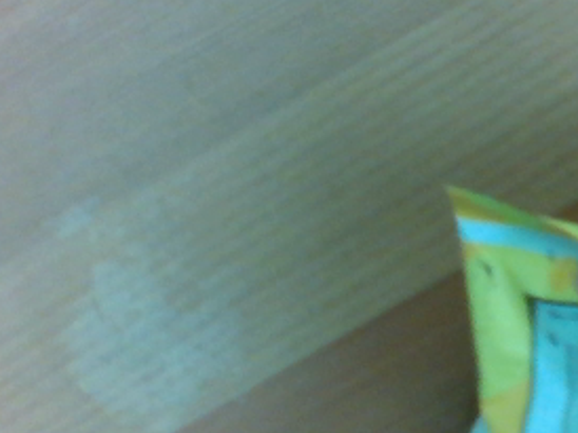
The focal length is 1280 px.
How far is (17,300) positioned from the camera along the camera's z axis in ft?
0.701

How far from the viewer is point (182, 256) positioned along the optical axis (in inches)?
8.38

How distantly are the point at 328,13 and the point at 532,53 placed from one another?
1.35 inches

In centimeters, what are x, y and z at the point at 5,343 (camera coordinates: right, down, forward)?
(-4.6, 2.1, 21.4)

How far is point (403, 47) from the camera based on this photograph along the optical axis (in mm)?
208

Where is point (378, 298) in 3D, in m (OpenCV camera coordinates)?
(0.015, 0.014, 0.213)

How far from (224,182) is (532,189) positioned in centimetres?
5.1

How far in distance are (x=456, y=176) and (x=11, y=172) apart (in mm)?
72

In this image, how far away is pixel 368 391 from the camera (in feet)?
0.707

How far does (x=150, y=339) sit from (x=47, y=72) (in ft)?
0.151

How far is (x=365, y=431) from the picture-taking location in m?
0.216

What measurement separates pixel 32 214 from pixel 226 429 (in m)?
0.048

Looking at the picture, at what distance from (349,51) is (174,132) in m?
0.031

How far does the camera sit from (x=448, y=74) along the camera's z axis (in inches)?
8.22

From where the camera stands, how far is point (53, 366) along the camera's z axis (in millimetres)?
215

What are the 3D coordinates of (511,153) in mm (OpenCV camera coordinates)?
(37, -11, 210)

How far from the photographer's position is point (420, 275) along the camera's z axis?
213 mm

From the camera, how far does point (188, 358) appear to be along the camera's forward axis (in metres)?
0.215
